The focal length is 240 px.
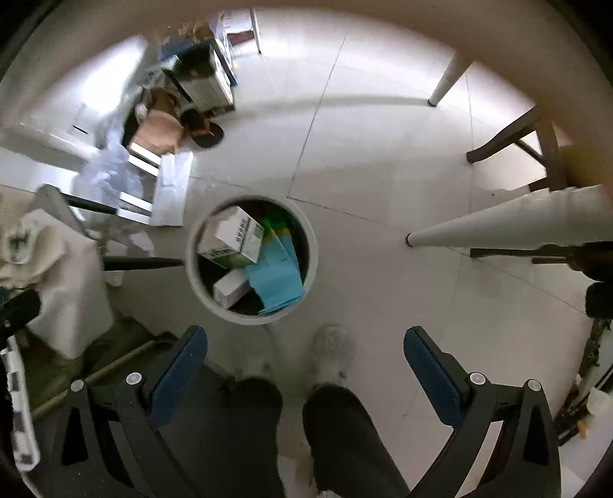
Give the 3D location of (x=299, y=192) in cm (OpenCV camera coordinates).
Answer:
(-2.2, -20.1, 68.4)

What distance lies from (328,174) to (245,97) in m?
0.446

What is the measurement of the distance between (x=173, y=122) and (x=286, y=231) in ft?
2.128

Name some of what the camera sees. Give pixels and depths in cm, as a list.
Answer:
- round white trash bin (195, 276): 43.2 cm
- smaller white box (230, 291): 41.7 cm
- white cardboard box (230, 236): 37.5 cm

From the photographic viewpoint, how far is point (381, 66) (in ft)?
2.172

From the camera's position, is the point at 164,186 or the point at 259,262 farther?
the point at 164,186

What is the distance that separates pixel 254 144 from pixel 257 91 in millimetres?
241

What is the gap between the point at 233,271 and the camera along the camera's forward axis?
17.40 inches

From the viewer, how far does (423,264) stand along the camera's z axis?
66.1 cm

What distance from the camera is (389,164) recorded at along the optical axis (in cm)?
66.6

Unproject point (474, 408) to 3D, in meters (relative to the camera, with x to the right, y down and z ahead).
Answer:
(0.055, 0.048, 0.050)

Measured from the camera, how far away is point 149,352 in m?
0.578

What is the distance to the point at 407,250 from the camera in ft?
2.179

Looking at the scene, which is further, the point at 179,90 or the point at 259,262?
the point at 179,90

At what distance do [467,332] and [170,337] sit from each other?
40.50 inches

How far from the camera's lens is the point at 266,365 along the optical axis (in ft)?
2.256

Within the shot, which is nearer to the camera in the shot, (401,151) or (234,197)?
(234,197)

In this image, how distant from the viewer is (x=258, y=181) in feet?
2.270
